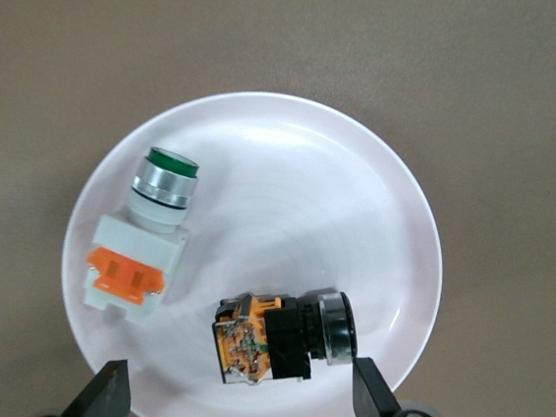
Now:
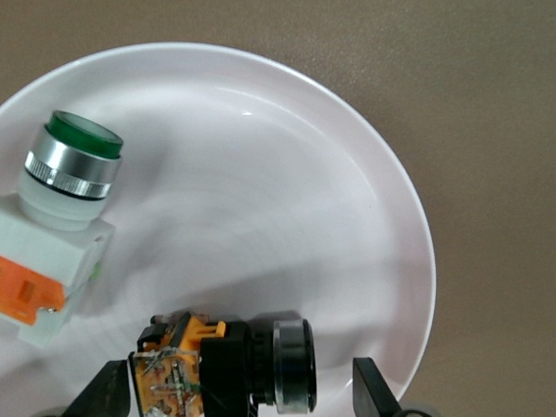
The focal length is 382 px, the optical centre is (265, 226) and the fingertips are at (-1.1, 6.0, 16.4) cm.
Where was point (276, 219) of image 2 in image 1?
[313, 216]
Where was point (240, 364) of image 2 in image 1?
[297, 326]
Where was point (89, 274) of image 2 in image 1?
[175, 268]
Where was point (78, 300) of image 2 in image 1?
[167, 288]
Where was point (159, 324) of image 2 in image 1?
[228, 304]
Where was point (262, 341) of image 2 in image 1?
[311, 310]
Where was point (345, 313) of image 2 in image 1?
[372, 286]
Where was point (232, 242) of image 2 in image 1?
[280, 236]
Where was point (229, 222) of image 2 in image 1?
[277, 221]
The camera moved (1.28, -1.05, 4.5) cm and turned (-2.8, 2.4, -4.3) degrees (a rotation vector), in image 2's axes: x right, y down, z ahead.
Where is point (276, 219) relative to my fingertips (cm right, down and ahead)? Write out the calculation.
Match in image 1: (313, 216)
Lens distortion: small
With the camera's turn undone = (313, 216) rotated by (2.8, -2.4, 4.3) degrees = (298, 200)
Disparity in x = 298 − 276 = 22 px
Pixels from centre = 298 − 265 = 33 px
Depth = (focal length × move right − pixels from centre × move ahead) / disparity = (382 × 1.28 − 33 × 4.5) / 22 = (488.96 − 148.5) / 22 = 340.46 / 22 = 15.5 cm
Right of the camera = (x − centre x) × depth / focal length = (276 − 265) × 15.5 / 382 = 0.4 cm
Down from the camera = (y − centre y) × depth / focal length = (219 − 226) × 15.5 / 382 = -0.3 cm
Offset = (right, down, depth) − fingertips = (0.4, -0.3, 15.5) − (-1.1, 6.0, 16.4) = (1.5, -6.3, -0.9) cm
Between the fingers? no
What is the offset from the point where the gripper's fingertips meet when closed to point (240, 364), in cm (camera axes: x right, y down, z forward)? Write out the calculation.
Match in image 1: (297, 326)
Lens distortion: small
With the camera's turn undone = (297, 326) rotated by (2.8, -2.4, 4.3) degrees = (274, 308)
Disparity in y = 308 − 364 = -56 px
Pixels from centre = 308 − 226 = 82 px
Depth = (focal length × move down − pixels from centre × move ahead) / disparity = (382 × (-1.05) − 82 × 4.5) / (-56) = (-401.1 − 369) / (-56) = -770.1 / (-56) = 13.8 cm
Right of the camera = (x − centre x) × depth / focal length = (240 − 265) × 13.8 / 382 = -0.9 cm
Down from the camera = (y − centre y) × depth / focal length = (364 − 226) × 13.8 / 382 = 5.0 cm
Offset = (right, down, depth) − fingertips = (-0.9, 5.0, 13.8) − (-1.1, 6.0, 16.4) = (0.2, -1.0, -2.6) cm
Between the fingers? maybe
